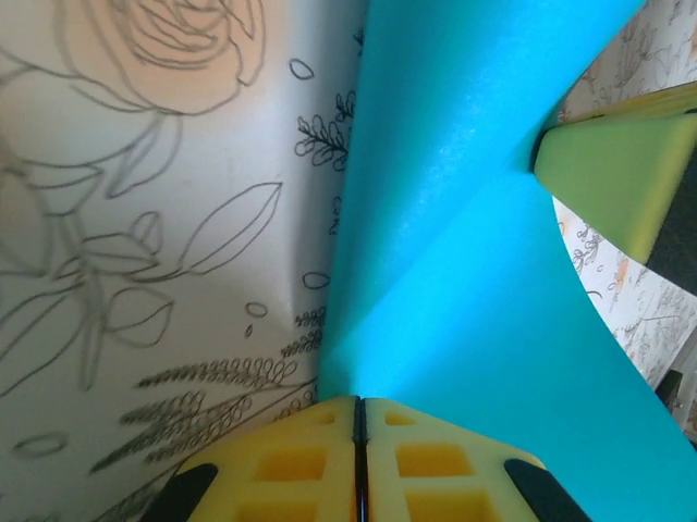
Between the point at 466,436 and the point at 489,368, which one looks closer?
the point at 466,436

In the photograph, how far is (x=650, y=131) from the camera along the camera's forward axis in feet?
0.304

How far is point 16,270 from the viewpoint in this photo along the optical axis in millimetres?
50

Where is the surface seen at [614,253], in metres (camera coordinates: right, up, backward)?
(0.126, 0.004, -0.202)

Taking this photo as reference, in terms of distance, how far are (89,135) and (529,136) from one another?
0.105 m

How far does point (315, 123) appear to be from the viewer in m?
0.072

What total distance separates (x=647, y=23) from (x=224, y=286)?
18.1cm

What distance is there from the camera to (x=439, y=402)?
0.363ft

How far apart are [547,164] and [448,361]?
61 mm

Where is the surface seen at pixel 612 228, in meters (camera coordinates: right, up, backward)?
(0.064, 0.008, -0.104)

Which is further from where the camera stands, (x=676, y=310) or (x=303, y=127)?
(x=676, y=310)

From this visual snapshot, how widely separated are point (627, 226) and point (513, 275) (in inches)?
1.31

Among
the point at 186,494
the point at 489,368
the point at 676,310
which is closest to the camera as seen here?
the point at 186,494

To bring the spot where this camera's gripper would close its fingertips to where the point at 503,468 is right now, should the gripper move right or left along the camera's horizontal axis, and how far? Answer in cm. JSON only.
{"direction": "right", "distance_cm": 2.0}

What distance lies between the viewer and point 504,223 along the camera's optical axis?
11.7cm

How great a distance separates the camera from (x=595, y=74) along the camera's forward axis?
0.138 meters

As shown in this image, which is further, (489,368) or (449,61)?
(489,368)

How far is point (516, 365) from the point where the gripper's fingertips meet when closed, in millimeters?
56

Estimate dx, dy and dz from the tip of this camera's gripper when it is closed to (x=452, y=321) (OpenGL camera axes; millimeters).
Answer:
(24, 19, -16)

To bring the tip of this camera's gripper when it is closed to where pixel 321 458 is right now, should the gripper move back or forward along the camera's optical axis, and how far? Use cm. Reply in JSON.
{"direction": "back", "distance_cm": 2.4}

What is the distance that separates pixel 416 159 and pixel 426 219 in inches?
0.51

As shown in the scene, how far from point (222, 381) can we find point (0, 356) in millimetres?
31

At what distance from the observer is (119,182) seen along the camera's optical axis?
5.5 cm

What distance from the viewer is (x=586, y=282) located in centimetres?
18.5

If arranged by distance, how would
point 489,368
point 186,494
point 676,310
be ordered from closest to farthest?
point 186,494, point 489,368, point 676,310

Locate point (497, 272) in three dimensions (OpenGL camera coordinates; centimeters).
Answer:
(4.1, -0.3, -12.0)

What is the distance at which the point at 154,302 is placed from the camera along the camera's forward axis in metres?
0.062
